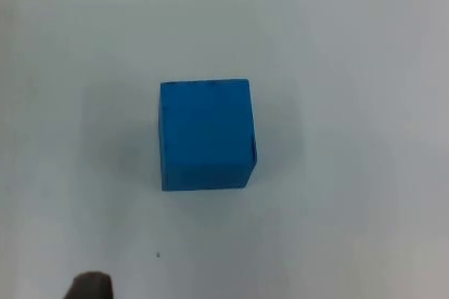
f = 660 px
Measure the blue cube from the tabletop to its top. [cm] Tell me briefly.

As it sits, the blue cube is 5.3 centimeters tall.

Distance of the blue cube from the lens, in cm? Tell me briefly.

The blue cube is at a depth of 35.3 centimeters.

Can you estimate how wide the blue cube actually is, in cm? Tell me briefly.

The blue cube is approximately 5.0 centimeters in width.

